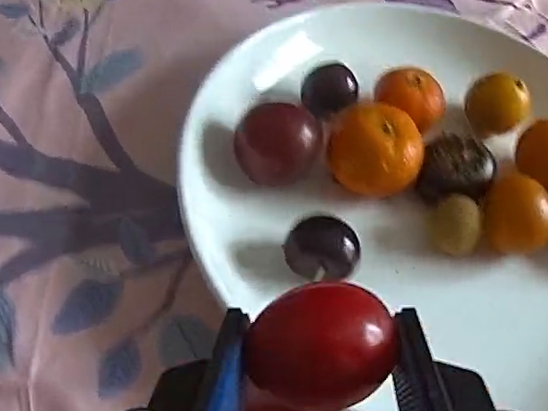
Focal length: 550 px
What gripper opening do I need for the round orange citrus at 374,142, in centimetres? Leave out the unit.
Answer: 4.3
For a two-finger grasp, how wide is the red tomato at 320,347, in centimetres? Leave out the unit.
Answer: 2.9
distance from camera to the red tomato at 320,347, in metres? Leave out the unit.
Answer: 0.107
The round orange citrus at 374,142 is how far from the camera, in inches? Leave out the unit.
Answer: 9.4
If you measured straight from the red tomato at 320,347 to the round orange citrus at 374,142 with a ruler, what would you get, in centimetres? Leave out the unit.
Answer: 14.4
